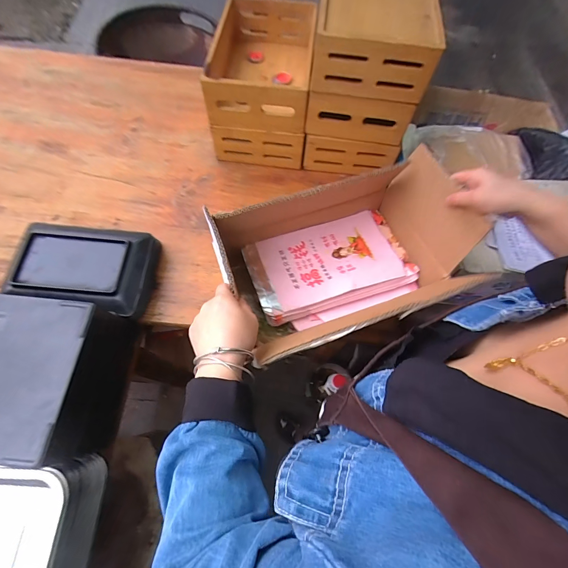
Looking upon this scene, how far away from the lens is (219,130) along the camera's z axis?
27.24 inches

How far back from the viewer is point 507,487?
0.13 meters

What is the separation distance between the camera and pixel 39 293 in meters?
0.54

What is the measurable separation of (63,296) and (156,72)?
700mm

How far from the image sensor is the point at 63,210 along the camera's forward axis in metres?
0.69

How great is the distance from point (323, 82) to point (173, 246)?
43.2 centimetres

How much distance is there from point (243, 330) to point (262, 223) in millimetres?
259

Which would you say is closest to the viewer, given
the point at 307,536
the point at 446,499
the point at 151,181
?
the point at 446,499

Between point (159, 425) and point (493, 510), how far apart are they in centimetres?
135.6

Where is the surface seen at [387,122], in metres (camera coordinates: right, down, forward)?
(0.206, -0.320, 0.618)

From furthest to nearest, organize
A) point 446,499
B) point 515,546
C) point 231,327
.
point 231,327 → point 446,499 → point 515,546

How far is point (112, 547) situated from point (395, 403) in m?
1.05

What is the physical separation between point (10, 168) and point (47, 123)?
152 mm

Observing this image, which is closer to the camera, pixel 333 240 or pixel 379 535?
pixel 379 535

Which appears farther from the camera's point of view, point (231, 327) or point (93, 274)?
point (93, 274)

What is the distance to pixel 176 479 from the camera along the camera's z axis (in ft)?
0.88

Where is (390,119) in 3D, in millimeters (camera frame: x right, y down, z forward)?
(209, -324, 610)

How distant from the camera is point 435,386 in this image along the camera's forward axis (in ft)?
0.54

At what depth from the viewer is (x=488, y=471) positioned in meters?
0.13

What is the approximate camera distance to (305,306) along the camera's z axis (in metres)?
0.52

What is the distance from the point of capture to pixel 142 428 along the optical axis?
3.982ft

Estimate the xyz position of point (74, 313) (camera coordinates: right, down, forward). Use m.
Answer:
(-0.306, 0.044, 0.454)

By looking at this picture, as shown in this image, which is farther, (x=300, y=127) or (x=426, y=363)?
(x=300, y=127)
